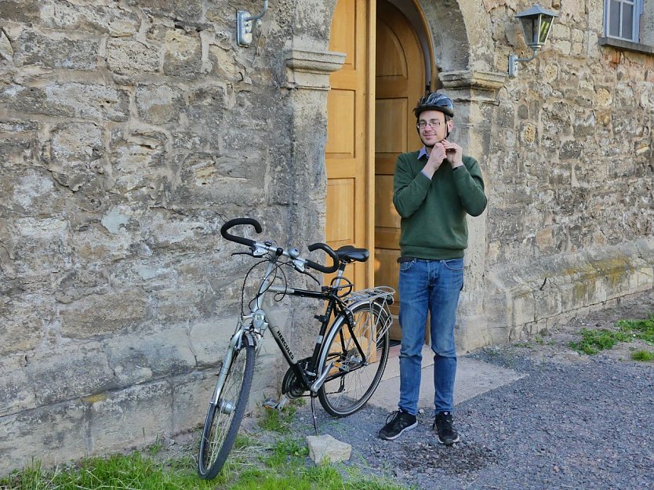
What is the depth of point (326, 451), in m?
3.740
